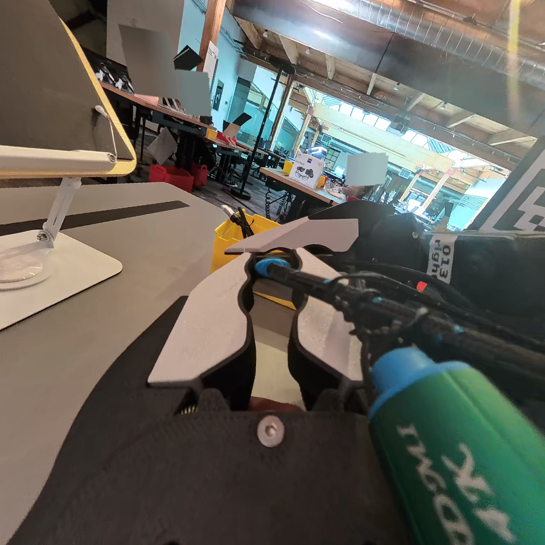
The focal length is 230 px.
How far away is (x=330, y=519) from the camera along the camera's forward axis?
38 millimetres

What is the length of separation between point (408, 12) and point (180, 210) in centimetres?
385.9

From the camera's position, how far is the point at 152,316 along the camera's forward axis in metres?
0.34

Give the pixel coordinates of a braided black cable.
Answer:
(312, 280)

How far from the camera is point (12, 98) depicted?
9.44 inches

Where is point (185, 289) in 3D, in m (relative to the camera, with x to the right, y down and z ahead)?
(-0.158, 0.032, 0.416)

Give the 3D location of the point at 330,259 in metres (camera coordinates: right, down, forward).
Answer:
(0.044, -0.010, 0.175)

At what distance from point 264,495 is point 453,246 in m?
0.18

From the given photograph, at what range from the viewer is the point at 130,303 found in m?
0.35

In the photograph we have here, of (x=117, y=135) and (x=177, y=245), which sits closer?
(x=117, y=135)

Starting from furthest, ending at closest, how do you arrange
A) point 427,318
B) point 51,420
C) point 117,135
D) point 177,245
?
point 177,245, point 117,135, point 51,420, point 427,318

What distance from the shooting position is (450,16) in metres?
2.56

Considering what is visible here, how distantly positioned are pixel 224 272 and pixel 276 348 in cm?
30.2

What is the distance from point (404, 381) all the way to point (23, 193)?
2.360 feet

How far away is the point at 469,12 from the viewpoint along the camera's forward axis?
270.3cm

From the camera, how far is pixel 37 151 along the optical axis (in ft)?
0.77

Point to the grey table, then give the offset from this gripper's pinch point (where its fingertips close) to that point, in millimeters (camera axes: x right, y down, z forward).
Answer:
[132, 280], offset (-236, 24, 243)

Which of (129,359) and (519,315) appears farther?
(519,315)

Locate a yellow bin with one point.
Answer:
(233, 239)

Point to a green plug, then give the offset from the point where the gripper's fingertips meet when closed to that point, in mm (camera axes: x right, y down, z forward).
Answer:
(460, 442), offset (29, 37, -107)

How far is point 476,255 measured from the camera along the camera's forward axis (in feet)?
0.44
